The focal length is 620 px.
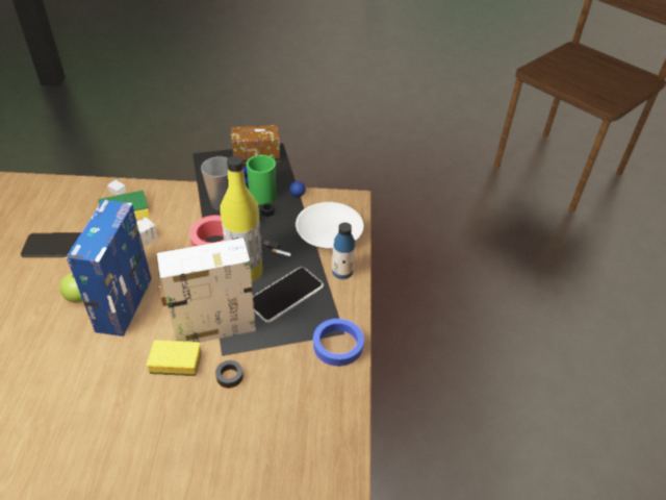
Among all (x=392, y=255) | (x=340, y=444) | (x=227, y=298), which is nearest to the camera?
(x=340, y=444)

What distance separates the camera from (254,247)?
1298 millimetres

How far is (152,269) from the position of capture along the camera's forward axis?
138.0 cm

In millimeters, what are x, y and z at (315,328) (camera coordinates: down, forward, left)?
(161, 1275, 35)

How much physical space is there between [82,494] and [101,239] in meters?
0.435

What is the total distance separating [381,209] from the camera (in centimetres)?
250.8

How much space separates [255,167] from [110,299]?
0.529 m

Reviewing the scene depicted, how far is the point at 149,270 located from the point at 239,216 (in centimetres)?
26.3

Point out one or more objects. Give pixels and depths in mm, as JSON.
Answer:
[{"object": "sponge", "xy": [174, 358], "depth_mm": 1175}, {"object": "box", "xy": [110, 268], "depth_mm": 1146}, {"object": "bowl", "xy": [326, 222], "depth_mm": 1502}]

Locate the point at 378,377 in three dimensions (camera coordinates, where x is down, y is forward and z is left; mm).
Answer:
(397, 1937, -141)

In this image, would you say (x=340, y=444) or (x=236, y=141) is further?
(x=236, y=141)

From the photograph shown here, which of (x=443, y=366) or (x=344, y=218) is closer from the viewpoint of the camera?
(x=344, y=218)

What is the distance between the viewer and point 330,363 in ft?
3.958

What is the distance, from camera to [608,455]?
177.2 centimetres

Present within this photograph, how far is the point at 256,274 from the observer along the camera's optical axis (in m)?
1.356

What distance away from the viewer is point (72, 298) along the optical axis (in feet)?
4.171

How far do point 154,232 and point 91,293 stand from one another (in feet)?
0.971

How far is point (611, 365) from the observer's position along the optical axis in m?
1.998
